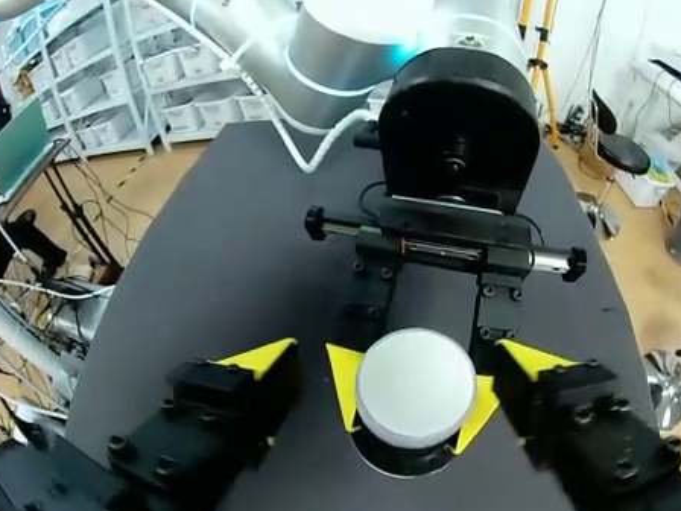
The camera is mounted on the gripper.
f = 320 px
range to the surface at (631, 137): 158 centimeters.
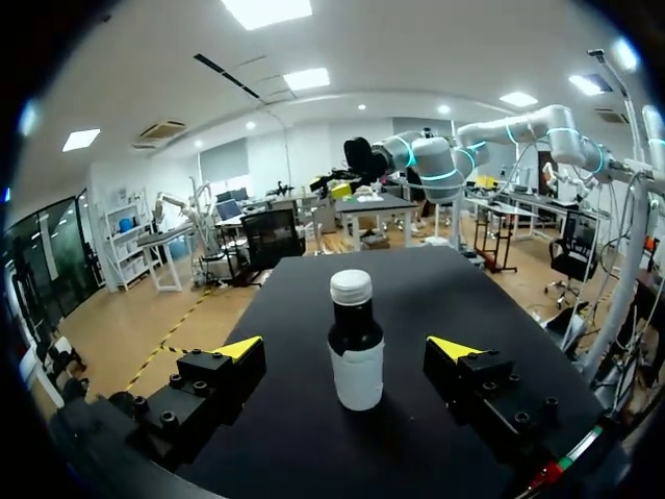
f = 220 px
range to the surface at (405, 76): 223 centimeters.
